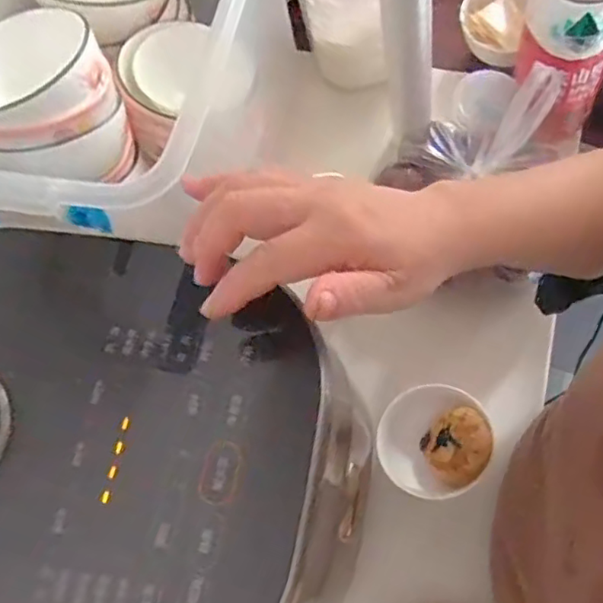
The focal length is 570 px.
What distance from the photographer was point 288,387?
30.5cm

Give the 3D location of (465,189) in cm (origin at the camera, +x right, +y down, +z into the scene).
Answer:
(9.4, -6.2, 32.1)

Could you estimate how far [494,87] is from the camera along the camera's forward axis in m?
0.570

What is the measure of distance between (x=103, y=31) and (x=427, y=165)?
30.4 centimetres

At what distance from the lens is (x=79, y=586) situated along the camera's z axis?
0.934 ft

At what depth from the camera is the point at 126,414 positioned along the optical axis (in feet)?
1.043

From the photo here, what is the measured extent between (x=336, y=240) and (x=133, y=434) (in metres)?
0.149

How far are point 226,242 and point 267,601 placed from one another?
0.173m

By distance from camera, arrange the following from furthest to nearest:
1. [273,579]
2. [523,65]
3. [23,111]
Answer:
[523,65], [23,111], [273,579]

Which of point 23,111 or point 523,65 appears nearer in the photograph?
point 23,111

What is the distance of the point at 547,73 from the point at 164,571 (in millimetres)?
461

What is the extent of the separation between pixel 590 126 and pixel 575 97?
152 millimetres

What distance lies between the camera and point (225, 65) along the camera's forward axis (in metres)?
0.557

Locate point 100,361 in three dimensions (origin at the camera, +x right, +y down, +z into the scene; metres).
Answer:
(-0.105, 0.035, 0.333)

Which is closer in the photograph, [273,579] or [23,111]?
[273,579]

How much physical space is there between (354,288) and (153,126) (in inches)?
13.68

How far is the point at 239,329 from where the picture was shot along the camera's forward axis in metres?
0.318

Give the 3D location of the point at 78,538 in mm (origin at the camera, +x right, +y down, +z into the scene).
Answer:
(-108, 118, 294)

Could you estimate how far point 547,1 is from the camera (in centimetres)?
45.7

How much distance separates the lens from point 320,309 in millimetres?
246

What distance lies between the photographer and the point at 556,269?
0.372 m

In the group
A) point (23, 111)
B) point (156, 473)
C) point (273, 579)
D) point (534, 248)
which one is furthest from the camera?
point (23, 111)

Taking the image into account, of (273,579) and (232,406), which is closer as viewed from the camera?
(273,579)
